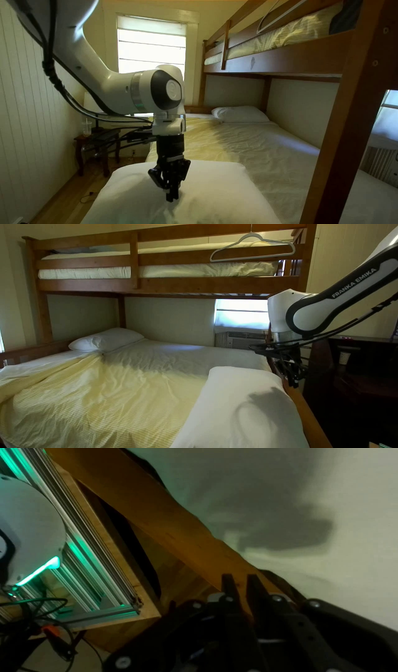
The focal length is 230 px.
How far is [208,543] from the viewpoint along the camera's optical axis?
292mm

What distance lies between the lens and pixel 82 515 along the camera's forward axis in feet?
1.31

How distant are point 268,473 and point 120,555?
32.0 centimetres

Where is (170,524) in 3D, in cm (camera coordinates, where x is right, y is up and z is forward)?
(-3.8, 4.5, 28.1)

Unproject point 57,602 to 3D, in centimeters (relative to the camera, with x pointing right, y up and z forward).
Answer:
(-34.2, -10.1, 54.7)

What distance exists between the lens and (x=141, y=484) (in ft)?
0.84

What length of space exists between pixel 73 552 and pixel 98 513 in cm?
11.0

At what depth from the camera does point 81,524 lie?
0.41 metres

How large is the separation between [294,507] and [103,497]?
8.48 inches

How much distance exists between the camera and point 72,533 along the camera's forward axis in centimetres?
42.2

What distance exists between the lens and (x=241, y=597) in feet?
1.10

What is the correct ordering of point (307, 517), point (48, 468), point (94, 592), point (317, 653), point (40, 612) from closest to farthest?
point (317, 653) → point (307, 517) → point (48, 468) → point (94, 592) → point (40, 612)

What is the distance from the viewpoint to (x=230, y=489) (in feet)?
0.79

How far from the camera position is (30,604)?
1.778 feet

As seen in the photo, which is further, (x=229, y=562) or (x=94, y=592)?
(x=94, y=592)

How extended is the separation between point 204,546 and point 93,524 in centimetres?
23.1

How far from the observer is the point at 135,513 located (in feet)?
0.91

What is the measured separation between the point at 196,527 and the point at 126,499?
87mm

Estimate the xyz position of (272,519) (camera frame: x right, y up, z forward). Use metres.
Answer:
(0.081, 0.046, 0.255)

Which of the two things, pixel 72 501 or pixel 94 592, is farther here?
pixel 94 592

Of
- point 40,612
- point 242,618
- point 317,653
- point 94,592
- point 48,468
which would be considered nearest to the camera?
point 317,653

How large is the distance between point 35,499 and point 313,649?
0.45 m
